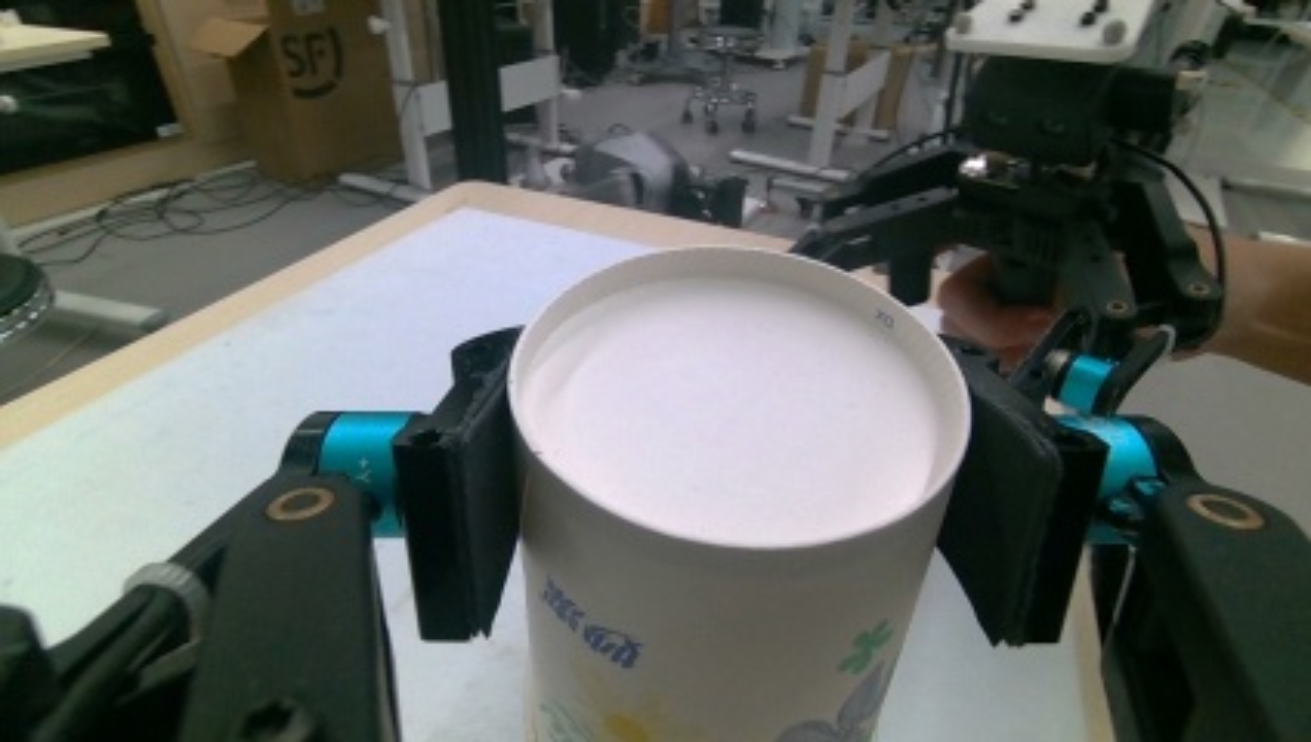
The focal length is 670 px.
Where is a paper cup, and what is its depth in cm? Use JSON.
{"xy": [740, 403], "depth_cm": 8.9}
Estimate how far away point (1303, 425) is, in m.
1.360
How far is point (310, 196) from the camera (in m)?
2.301
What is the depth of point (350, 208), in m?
2.228
